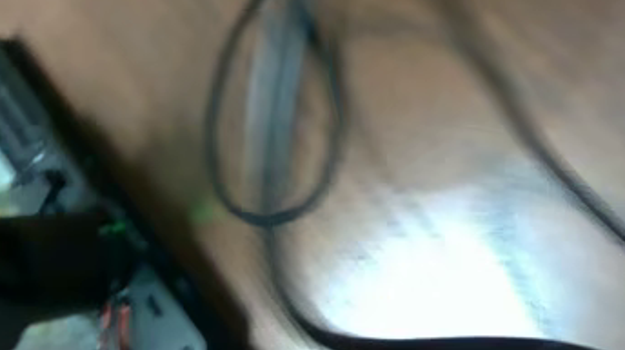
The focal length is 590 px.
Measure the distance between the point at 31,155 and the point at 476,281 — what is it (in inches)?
12.08

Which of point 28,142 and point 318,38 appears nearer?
point 318,38

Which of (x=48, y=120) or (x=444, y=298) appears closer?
(x=444, y=298)

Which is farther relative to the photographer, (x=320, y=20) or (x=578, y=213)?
(x=320, y=20)

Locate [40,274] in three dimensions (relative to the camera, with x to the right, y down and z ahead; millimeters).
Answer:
(-139, 52, 302)

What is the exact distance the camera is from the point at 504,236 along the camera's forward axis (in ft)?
0.84

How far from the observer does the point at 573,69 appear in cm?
24.0

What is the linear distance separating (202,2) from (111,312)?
0.19 meters

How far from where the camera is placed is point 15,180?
41.0 centimetres

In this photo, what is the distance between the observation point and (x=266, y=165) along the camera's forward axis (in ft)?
1.08

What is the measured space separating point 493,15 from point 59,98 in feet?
1.03

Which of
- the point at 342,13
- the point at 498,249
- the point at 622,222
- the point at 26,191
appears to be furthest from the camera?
the point at 26,191

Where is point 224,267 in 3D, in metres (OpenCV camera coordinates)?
(-0.052, 0.055, 0.345)

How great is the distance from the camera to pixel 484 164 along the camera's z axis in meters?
0.26

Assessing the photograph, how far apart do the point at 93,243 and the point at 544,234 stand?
0.24 m

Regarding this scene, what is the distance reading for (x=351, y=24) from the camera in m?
0.30

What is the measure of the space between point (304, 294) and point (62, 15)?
274 mm

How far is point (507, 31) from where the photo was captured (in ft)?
0.84

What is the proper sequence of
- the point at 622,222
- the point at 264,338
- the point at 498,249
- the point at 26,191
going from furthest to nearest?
the point at 26,191, the point at 264,338, the point at 498,249, the point at 622,222

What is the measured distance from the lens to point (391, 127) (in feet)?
0.94

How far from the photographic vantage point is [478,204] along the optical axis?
0.26 m

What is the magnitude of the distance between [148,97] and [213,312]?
143 millimetres

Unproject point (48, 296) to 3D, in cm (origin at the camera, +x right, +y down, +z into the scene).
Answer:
(-13.8, 6.4, 30.6)
